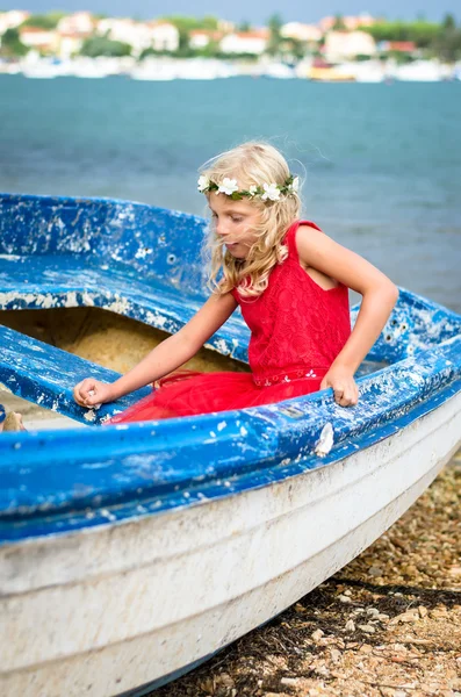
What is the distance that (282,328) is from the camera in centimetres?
299

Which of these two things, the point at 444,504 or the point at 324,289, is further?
the point at 444,504

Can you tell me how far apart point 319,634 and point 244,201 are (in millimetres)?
1311

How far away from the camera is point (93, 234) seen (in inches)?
192

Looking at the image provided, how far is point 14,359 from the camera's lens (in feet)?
10.3

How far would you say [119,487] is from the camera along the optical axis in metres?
2.01

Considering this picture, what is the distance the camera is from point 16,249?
4.73m

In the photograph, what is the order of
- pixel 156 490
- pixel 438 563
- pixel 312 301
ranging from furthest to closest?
pixel 438 563 > pixel 312 301 > pixel 156 490

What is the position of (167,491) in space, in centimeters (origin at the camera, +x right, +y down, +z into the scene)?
(-13, 30, 211)

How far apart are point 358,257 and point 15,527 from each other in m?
1.34

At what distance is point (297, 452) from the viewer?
2.37m

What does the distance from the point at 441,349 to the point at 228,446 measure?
4.09ft

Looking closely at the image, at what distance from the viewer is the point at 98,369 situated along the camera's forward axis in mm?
3209

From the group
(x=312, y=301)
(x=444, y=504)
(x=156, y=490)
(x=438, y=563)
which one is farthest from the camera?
(x=444, y=504)

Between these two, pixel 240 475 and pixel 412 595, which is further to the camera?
pixel 412 595

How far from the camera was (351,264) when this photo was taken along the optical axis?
2844mm

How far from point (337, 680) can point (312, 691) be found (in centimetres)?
10

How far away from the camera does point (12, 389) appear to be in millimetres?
3035

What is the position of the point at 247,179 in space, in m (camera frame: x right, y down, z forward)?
(0.05, -0.48, 2.88)

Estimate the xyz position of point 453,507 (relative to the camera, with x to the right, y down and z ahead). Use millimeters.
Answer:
(998, 710, 4543)

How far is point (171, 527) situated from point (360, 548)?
1.14m

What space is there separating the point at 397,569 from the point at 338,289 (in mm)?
1249
